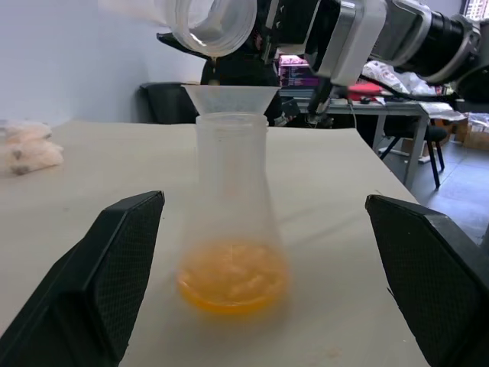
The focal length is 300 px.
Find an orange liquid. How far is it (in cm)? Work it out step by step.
Location: (240, 288)
Endpoints: (178, 276), (286, 276)
Size in the image = 286 - 178 = 108 px
Physical size ≈ 8.8 cm
Depth = focal length × physical size / size in the image = 300 × 8.8 / 108 = 24.4 cm
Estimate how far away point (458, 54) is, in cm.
26.2
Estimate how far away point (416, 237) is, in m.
0.07
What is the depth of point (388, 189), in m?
0.41
